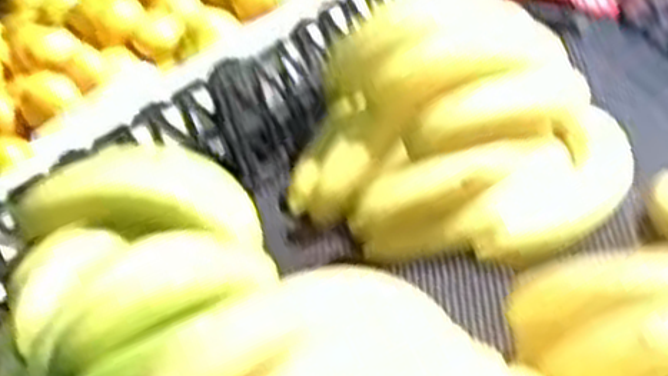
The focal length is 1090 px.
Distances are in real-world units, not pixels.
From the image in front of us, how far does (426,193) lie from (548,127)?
0.103 metres

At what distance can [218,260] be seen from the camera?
65.2 cm

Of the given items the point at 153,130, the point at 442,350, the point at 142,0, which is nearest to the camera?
the point at 442,350

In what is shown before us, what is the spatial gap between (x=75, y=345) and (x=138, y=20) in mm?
456

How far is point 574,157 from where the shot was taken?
83.1 cm

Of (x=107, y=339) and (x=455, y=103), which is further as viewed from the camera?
(x=455, y=103)

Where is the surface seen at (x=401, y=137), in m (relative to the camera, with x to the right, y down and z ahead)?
(0.050, -0.038, 0.831)

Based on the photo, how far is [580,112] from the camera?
81.7 cm

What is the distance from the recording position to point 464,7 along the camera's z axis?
848 millimetres

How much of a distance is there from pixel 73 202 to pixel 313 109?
0.331m

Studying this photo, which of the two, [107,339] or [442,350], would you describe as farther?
[107,339]

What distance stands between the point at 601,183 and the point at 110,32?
0.464 meters

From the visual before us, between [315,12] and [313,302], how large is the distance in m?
0.476

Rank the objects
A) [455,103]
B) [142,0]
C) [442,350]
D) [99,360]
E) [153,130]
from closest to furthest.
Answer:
1. [442,350]
2. [99,360]
3. [455,103]
4. [153,130]
5. [142,0]

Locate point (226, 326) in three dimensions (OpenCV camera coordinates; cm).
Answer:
(-5.9, 7.6, 59.3)

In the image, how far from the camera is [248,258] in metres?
0.637

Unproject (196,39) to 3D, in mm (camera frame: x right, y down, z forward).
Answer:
(-123, -133, 975)

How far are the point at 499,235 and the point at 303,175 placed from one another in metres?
0.185

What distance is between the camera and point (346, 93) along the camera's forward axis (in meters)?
0.921

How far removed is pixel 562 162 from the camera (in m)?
0.840

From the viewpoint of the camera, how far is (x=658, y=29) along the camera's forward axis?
114.0 centimetres

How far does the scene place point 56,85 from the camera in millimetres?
903

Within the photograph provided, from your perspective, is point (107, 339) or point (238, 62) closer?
point (107, 339)
